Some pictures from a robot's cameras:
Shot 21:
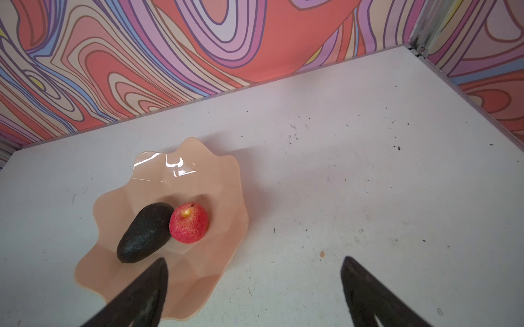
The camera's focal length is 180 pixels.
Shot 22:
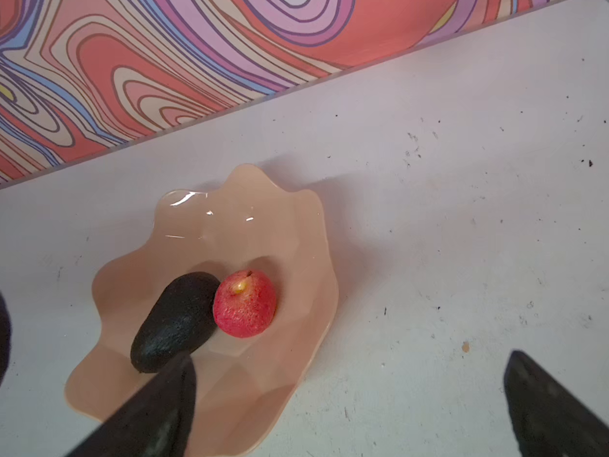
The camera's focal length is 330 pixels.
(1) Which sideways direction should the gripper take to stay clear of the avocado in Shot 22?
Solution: right
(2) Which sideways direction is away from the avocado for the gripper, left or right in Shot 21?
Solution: right
